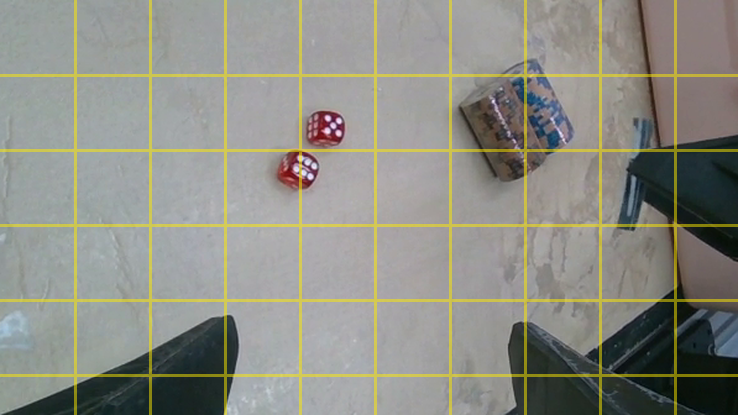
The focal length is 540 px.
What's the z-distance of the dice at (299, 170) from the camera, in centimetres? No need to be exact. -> 30cm
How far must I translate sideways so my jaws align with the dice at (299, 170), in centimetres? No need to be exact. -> 5cm to the left
